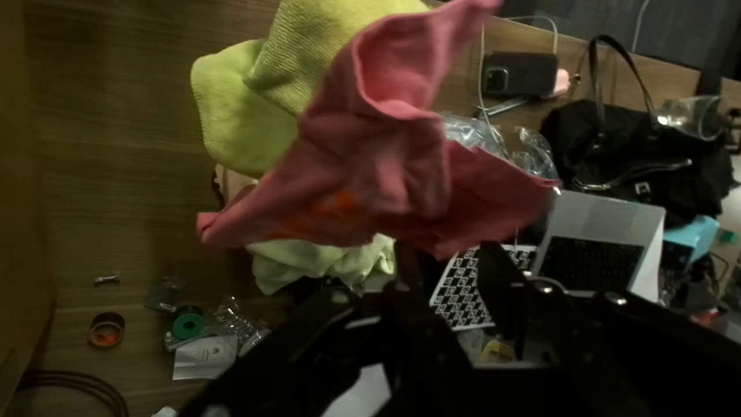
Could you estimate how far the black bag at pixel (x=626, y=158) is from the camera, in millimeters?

855 millimeters

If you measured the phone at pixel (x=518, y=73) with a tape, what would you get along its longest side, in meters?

0.137 meters

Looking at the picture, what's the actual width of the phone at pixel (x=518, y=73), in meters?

0.072 meters

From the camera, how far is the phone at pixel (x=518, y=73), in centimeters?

74.9 centimeters

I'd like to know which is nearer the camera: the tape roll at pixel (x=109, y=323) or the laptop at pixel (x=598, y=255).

The tape roll

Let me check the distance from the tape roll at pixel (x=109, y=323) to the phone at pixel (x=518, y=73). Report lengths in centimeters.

80.2 centimeters

